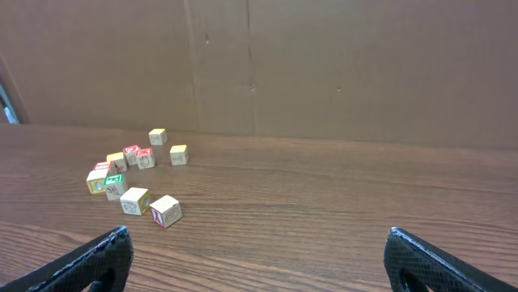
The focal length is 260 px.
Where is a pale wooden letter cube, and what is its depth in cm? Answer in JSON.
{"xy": [166, 211], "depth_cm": 36.2}
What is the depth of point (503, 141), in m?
0.521
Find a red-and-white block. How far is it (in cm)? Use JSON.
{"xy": [144, 153], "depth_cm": 52.1}
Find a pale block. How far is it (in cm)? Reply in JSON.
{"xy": [135, 199], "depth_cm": 38.7}
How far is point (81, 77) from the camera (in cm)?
73.0
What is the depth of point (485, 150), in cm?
53.1
